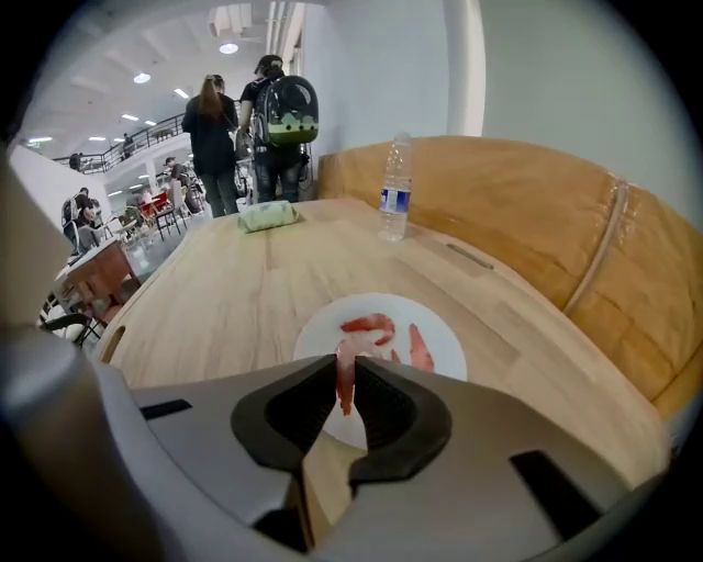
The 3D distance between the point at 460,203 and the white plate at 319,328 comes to 45.2 cm.
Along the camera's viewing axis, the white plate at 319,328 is 17.4 cm out.
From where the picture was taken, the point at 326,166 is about 112.6 cm away.
